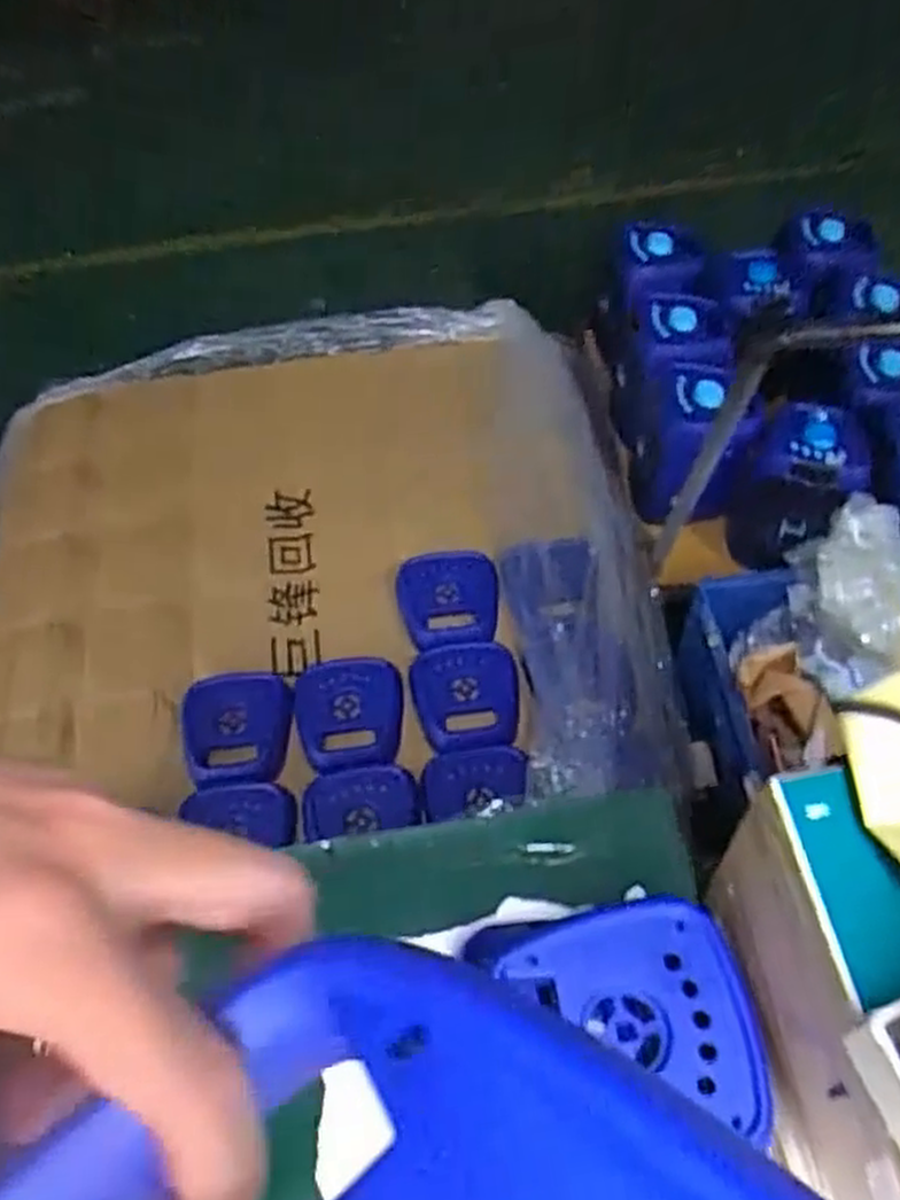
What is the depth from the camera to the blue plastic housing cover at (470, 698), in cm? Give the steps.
Edges: (411, 698), (519, 698)
True span parallel to the image plane: about 16.9 cm
Span in the image = 519 - 411 = 108 px
Focal length: about 910 px
Depth = focal length * true span / span in the image = 910 * 16.9 / 108 = 142.4 cm
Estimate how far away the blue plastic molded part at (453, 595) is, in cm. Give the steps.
Edges: (395, 597), (499, 597)
True span parallel to the image plane: about 17.3 cm
Span in the image = 499 - 395 = 104 px
Depth = focal length * true span / span in the image = 910 * 17.3 / 104 = 151.4 cm
